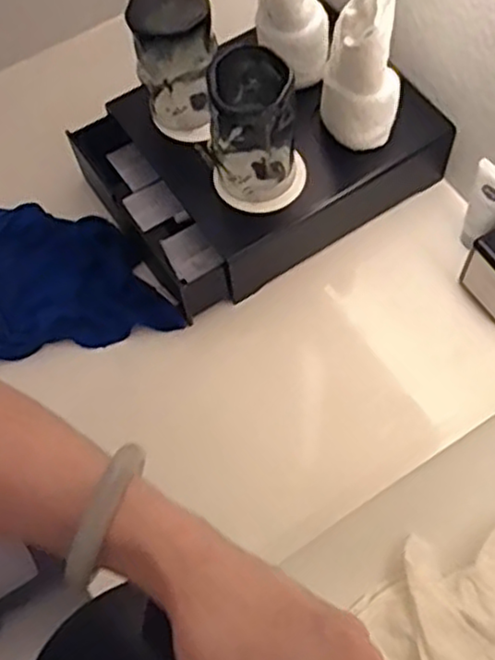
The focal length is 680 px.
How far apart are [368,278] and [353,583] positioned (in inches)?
11.47

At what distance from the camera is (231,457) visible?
622mm

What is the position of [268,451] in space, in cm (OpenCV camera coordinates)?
(1.9, 11.2, 61.8)

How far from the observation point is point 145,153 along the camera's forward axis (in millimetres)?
725

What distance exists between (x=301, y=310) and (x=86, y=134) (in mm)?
280

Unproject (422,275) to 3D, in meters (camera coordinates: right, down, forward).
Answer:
(0.173, -0.053, 0.672)

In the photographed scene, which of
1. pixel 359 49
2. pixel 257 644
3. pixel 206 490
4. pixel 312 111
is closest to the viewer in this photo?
pixel 257 644

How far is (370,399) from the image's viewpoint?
62.6cm

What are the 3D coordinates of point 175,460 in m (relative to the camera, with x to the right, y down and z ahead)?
(-0.066, 0.121, 0.626)

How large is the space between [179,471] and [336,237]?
0.275 meters

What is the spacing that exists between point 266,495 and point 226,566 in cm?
32.6

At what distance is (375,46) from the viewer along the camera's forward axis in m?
0.554

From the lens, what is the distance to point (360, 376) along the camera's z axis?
2.090ft

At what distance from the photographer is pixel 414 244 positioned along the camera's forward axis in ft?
2.249

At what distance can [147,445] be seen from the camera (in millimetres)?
630

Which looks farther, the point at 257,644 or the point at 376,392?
the point at 376,392

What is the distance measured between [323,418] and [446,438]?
11.2 centimetres

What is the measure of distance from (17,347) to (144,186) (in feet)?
0.679

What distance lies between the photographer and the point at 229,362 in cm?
65.6

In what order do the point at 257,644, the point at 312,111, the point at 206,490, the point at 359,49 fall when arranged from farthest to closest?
the point at 312,111 → the point at 206,490 → the point at 359,49 → the point at 257,644

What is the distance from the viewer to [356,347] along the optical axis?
2.129ft

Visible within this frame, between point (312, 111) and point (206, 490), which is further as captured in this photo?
point (312, 111)

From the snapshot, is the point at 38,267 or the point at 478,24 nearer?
the point at 478,24
